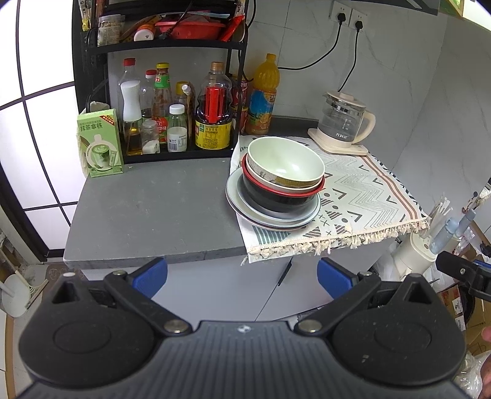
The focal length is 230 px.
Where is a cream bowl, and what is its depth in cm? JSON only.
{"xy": [282, 161], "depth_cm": 47.2}
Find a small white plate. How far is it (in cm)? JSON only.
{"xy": [239, 205], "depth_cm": 41.6}
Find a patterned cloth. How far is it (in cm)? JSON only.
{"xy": [365, 205], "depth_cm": 55.0}
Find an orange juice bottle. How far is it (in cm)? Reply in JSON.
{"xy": [266, 76], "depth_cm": 59.8}
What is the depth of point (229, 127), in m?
0.571
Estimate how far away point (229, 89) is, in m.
0.513
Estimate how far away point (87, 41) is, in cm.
35.5
